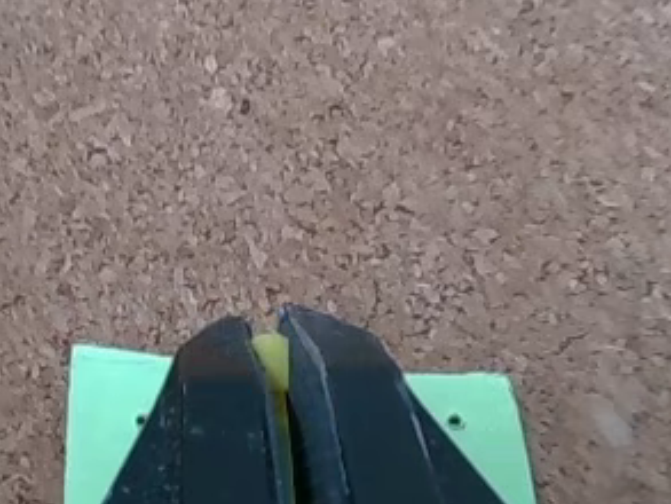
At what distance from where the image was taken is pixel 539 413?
0.113 metres

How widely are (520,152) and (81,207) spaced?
6.1 cm

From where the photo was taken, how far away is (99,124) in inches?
4.98

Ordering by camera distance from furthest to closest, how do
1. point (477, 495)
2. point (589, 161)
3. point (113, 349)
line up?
point (589, 161)
point (113, 349)
point (477, 495)

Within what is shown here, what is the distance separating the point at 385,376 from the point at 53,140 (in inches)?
2.64

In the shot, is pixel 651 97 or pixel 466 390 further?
pixel 651 97

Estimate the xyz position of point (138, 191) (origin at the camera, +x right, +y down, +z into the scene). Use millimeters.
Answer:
(-27, -8, 122)

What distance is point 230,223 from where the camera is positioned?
12.1cm

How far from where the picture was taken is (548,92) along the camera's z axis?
137 millimetres

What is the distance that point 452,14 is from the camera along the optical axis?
142mm

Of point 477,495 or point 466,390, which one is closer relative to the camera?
point 477,495

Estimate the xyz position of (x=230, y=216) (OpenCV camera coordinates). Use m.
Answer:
(-0.014, -0.005, 0.121)

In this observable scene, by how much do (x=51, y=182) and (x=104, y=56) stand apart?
2.3cm

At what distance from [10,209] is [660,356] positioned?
0.086 meters

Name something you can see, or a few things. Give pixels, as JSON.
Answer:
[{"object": "small yellow pushpin", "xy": [271, 363]}]

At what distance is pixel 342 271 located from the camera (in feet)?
0.392

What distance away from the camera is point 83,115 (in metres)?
0.127

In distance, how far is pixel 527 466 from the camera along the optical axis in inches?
4.29
